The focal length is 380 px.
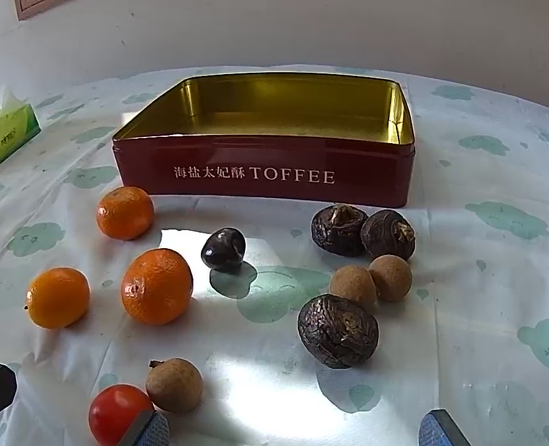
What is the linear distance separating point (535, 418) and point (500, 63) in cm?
67.7

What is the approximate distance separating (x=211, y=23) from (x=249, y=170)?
0.592m

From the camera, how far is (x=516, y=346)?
0.560 ft

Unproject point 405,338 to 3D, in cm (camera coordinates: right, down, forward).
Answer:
(6.7, 5.7, 18.2)

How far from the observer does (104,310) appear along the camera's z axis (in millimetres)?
209

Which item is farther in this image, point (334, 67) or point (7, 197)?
point (334, 67)

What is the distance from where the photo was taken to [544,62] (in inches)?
21.75

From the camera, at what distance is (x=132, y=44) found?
778mm

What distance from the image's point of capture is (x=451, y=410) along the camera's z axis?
0.147m

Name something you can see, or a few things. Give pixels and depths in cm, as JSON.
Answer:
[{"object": "toffee tin", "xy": [265, 179], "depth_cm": 27.6}]

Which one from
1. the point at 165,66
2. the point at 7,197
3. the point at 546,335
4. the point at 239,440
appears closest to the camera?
the point at 239,440

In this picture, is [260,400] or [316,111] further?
[316,111]

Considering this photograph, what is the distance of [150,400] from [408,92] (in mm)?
503

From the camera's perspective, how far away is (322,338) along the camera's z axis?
157mm

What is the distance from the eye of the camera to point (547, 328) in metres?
0.178

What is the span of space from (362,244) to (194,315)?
108mm

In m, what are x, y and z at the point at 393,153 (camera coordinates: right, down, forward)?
(0.078, -0.049, 0.247)

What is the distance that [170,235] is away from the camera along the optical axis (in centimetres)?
26.1
